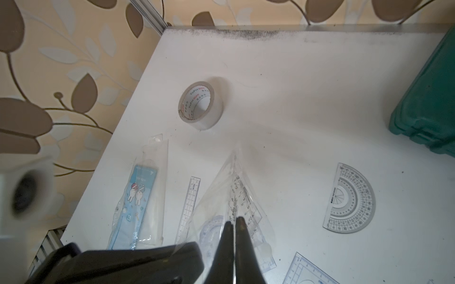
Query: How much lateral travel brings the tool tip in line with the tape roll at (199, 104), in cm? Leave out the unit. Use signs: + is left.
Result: 8.4
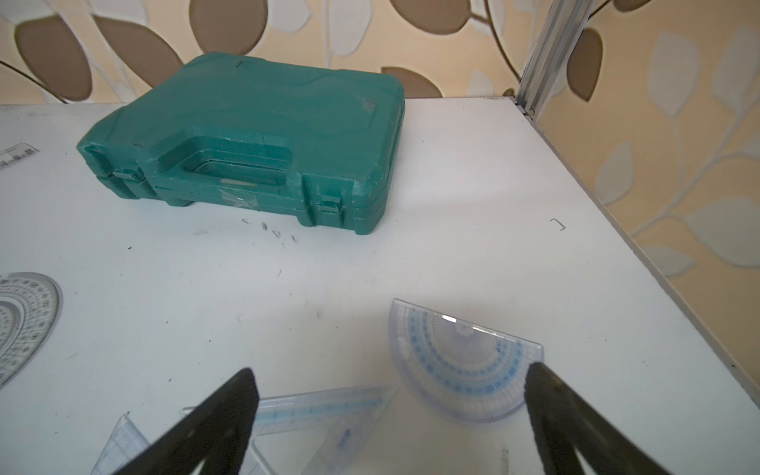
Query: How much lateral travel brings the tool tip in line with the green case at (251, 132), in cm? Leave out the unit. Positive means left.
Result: 12.0
